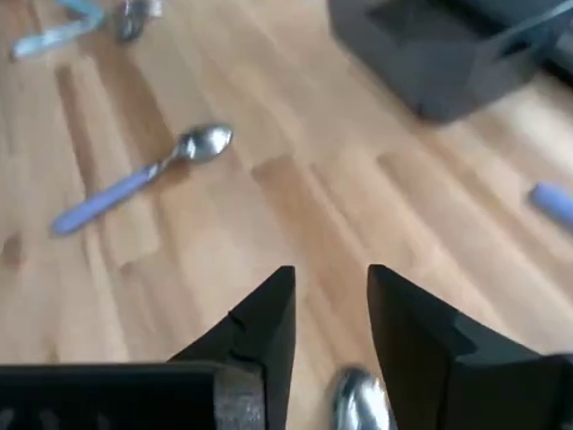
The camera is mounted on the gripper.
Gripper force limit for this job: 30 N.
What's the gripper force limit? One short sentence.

The gripper force limit is 30 N.

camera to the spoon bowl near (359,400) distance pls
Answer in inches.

9.0 inches

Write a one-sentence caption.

A black gripper hovers over a wooden surface with spoons and a dark grey container.

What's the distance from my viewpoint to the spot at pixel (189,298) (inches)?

10.9 inches

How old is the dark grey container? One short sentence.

I can't tell its age from the photo.

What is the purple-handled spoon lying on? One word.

Wood

